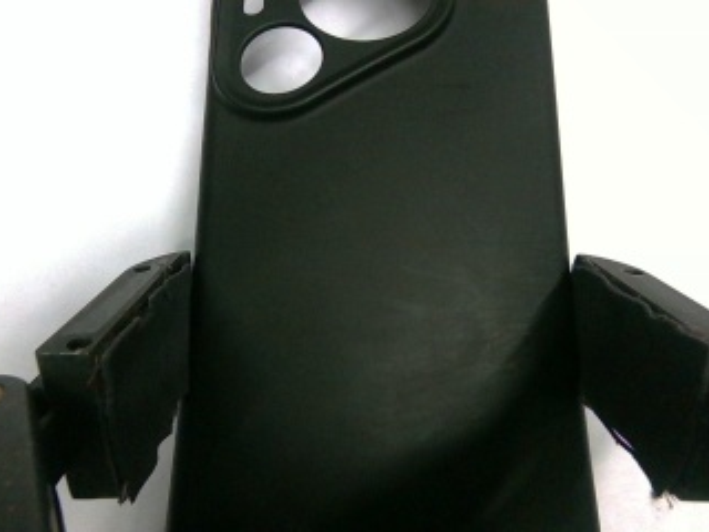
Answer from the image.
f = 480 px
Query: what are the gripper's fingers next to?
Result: they're next to the left and right edges of the black phone case.
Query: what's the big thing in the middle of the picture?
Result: it's a black phone case with camera cutouts at the top.
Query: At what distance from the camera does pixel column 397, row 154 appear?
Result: Estimated at 100 millimetres.
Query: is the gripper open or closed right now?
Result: it's open, with its two fingers spread wide apart on either side of the item.
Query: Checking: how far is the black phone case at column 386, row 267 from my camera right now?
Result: Maybe 95 millimetres.
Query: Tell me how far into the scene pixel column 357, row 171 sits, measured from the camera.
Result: Pixel column 357, row 171 sits about 99 millimetres away.
